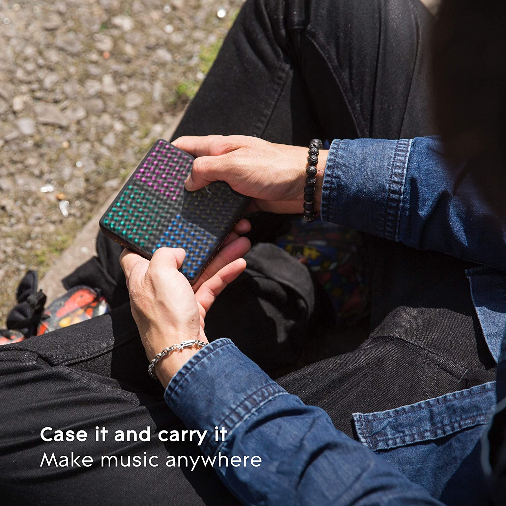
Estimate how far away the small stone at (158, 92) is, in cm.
133.1
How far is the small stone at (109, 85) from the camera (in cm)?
132.6
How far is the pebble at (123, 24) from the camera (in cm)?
134.2
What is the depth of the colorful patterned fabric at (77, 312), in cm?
117.8
